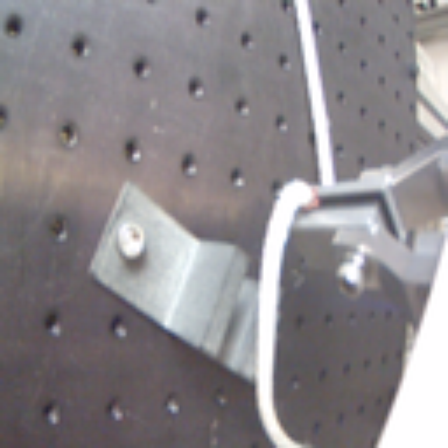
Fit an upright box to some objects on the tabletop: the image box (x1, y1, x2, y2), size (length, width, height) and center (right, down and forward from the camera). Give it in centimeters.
1. metal bracket: [91, 186, 256, 382], [5.9, 2.9, 2.8], [-1.3, 1.6, 12.8] cm

